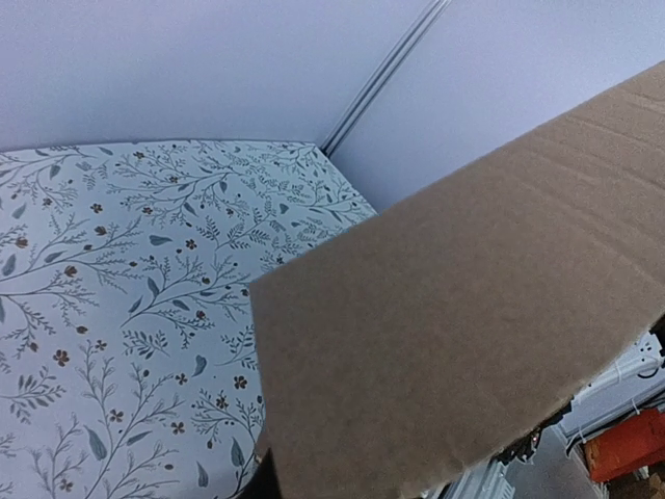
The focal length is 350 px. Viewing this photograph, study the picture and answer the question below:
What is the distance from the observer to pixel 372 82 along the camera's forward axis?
2.736 feet

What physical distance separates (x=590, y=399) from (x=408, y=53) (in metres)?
0.97

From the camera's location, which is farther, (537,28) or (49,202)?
(537,28)

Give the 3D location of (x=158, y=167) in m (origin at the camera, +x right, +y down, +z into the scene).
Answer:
(-0.276, -0.123, 0.518)

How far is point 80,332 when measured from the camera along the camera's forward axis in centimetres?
29.7

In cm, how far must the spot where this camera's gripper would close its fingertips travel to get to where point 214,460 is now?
28.4

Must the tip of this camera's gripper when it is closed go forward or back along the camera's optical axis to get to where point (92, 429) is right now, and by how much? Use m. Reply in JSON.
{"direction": "forward", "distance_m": 0.152}

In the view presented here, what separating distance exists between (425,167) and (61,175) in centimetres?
74.6

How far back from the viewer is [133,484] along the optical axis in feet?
0.77

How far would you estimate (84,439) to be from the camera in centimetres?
23.4

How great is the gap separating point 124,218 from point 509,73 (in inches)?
31.19

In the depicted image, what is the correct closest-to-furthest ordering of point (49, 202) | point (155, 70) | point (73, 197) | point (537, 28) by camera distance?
point (49, 202) → point (73, 197) → point (155, 70) → point (537, 28)

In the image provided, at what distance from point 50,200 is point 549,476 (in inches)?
39.90

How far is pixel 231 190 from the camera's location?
0.59 meters

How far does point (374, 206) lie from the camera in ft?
3.01

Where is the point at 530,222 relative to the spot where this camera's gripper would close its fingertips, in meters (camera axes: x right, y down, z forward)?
(0.061, -0.059, 0.004)

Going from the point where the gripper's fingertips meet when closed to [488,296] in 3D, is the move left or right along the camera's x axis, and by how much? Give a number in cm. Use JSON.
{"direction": "right", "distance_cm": 4.1}

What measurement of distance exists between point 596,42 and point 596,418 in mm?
879

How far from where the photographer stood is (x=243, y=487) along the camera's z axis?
291 millimetres

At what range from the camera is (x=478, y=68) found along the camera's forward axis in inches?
27.28

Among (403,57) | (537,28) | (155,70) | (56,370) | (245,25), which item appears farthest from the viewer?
(403,57)

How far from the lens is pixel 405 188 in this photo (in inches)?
33.87

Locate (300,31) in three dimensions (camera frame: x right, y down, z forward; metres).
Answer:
(-0.053, -0.390, 0.570)

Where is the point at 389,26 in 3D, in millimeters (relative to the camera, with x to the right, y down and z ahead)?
(135, -493, 692)

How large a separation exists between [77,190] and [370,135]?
27.65 inches

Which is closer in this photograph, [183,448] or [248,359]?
[183,448]

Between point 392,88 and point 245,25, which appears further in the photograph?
point 392,88
